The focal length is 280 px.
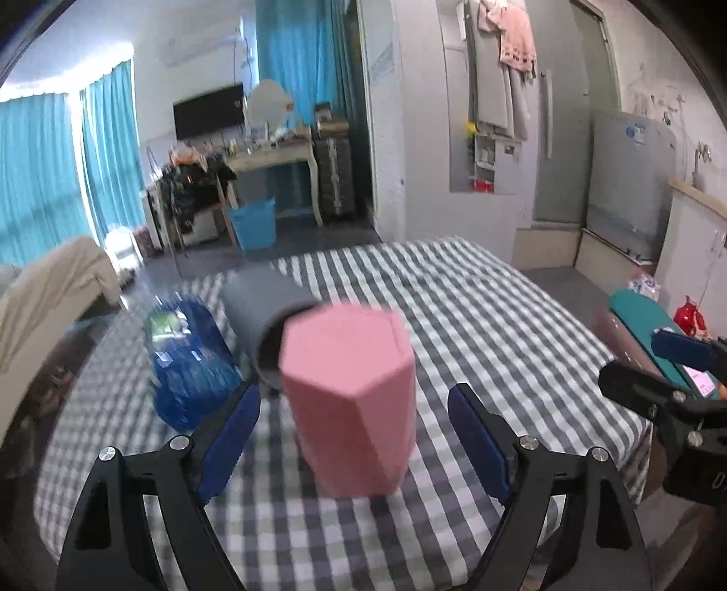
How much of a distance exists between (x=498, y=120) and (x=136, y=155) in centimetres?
327.5

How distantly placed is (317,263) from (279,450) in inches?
10.46

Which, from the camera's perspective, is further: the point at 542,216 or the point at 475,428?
the point at 542,216

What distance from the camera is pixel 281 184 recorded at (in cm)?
233.6

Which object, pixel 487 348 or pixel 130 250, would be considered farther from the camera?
pixel 130 250

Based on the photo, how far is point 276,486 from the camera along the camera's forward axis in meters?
0.138

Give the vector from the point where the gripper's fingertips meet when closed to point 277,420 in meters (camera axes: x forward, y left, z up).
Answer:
(0.048, 0.052, -0.041)

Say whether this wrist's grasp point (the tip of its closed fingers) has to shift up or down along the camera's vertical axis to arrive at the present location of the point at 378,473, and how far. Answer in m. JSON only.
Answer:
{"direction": "down", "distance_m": 0.039}

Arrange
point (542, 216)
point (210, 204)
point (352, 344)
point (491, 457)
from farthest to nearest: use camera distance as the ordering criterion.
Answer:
point (210, 204) > point (542, 216) > point (352, 344) > point (491, 457)

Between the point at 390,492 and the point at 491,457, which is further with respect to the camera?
the point at 390,492

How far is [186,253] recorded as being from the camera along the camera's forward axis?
2.063 m

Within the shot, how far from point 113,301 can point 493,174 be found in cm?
209.4

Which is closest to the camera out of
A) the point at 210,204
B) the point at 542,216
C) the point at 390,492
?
the point at 390,492

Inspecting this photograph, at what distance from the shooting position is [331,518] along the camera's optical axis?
0.398 feet

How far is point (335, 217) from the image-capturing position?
227.7 centimetres

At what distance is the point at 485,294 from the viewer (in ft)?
0.947

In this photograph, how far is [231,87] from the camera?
173.4 cm

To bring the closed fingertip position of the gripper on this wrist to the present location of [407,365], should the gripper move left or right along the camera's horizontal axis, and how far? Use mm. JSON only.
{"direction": "right", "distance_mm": 18}

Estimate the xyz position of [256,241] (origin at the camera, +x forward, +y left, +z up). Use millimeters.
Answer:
(1857, 683, 494)

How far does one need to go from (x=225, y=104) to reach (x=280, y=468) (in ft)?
9.245

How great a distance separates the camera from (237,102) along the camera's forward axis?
1842 millimetres

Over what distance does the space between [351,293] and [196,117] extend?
276.0 cm

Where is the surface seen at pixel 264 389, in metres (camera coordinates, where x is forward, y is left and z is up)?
(0.203, 0.069, -0.060)

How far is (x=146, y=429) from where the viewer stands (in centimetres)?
16.5

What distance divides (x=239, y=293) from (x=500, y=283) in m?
0.287

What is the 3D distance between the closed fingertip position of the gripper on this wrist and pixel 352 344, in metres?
0.039

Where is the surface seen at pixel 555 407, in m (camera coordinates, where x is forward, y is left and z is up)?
(0.160, -0.150, -0.071)
